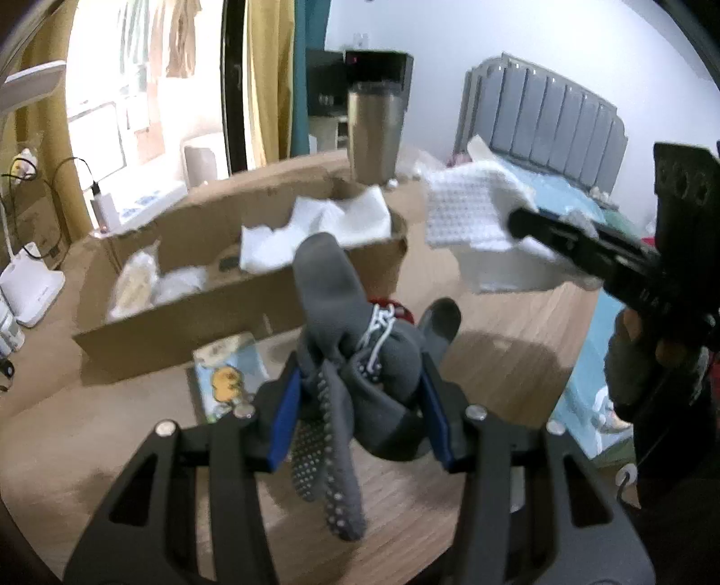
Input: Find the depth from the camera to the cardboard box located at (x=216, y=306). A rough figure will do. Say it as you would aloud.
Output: Fifteen centimetres.
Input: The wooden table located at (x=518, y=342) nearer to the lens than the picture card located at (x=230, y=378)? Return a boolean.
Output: False
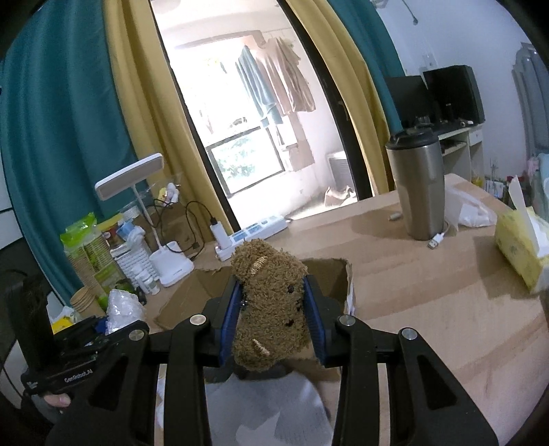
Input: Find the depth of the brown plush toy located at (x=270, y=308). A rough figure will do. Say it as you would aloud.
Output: Eleven centimetres.
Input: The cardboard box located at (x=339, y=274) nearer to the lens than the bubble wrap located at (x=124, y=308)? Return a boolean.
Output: False
